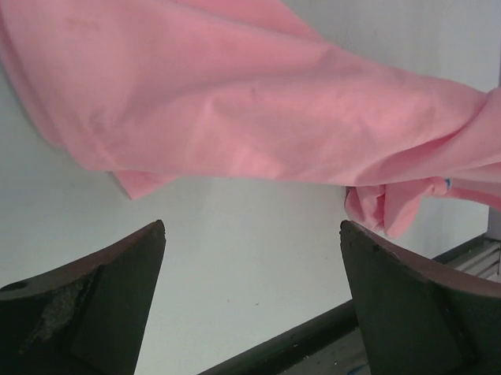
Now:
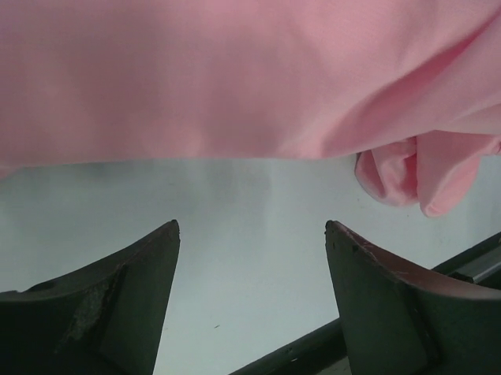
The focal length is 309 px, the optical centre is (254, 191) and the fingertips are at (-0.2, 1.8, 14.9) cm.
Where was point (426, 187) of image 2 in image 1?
[389, 216]
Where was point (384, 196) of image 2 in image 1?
[363, 221]
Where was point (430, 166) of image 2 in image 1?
[393, 202]
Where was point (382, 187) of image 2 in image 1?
[362, 214]
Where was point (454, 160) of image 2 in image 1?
[407, 198]
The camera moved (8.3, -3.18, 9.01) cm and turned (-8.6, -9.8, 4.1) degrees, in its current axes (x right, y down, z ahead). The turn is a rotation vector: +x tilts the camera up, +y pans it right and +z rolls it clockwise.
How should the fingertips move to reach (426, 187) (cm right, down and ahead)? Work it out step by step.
Same point in image 1: (389, 216)
Lens distortion: small
Corrected for the turn = (389, 216) rotated by (8.6, 9.8, -4.1) degrees = (458, 157)
Shift in x = 458 − 426 = 32 px
Pixels from centre = 458 − 254 = 204 px
Depth = (focal length × move right − pixels from centre × move ahead) / shift = (309 × 8.3 − 204 × 9.01) / 32 = (2564.7 − 1838.04) / 32 = 726.66 / 32 = 22.7 cm
Right of the camera = (x − centre x) × depth / focal length = (426 − 254) × 22.7 / 309 = 12.6 cm
Down from the camera = (y − centre y) × depth / focal length = (187 − 191) × 22.7 / 309 = -0.3 cm
From the fingertips = (right, down, depth) − fingertips = (12.6, -0.3, 22.7) − (-0.2, 1.8, 14.9) = (12.8, -2.1, 7.8) cm
Between the fingers? no
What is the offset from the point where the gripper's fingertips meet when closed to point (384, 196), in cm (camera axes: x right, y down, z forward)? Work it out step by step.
Same point in image 1: (363, 221)
Lens distortion: small
Corrected for the turn = (363, 221) rotated by (8.6, 9.8, -4.1) degrees = (427, 164)
Shift in x = 427 − 384 = 43 px
Pixels from centre = 427 − 254 = 173 px
Depth = (focal length × move right − pixels from centre × move ahead) / shift = (309 × 8.3 − 173 × 9.01) / 43 = (2564.7 − 1558.73) / 43 = 1005.97 / 43 = 23.4 cm
Right of the camera = (x − centre x) × depth / focal length = (384 − 254) × 23.4 / 309 = 9.8 cm
Down from the camera = (y − centre y) × depth / focal length = (196 − 191) × 23.4 / 309 = 0.4 cm
From the fingertips = (right, down, depth) − fingertips = (9.8, 0.4, 23.4) − (-0.2, 1.8, 14.9) = (10.0, -1.4, 8.5) cm
Between the fingers? no
